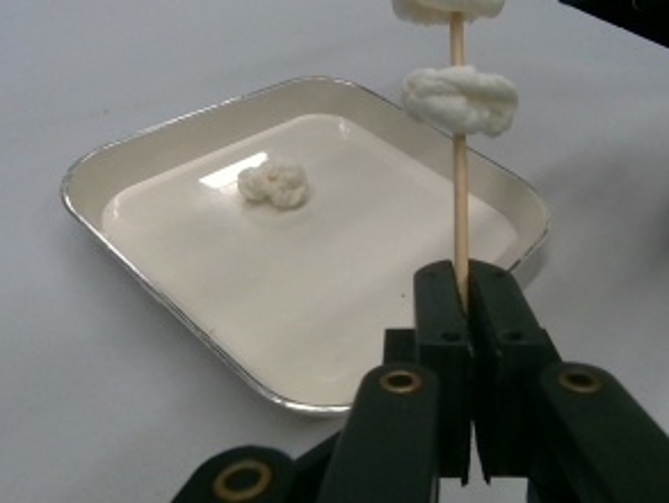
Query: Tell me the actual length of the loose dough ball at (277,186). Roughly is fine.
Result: 3 cm
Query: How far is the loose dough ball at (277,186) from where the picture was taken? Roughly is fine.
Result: 20 cm
